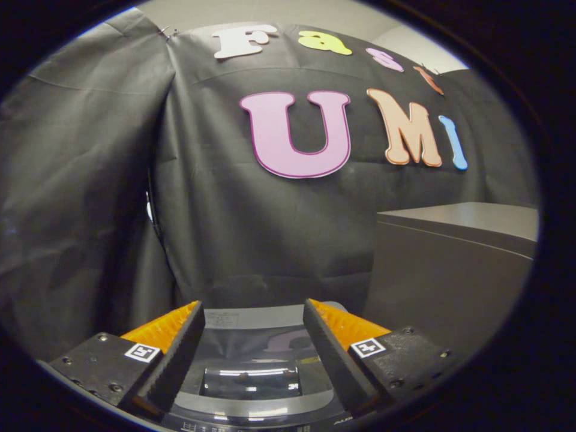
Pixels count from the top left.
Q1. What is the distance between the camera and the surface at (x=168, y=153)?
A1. Around 37.7 cm

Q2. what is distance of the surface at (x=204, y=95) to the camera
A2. Around 39.9 cm

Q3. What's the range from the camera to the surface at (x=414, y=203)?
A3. Around 50.9 cm

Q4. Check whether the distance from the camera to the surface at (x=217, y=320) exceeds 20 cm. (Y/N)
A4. Y

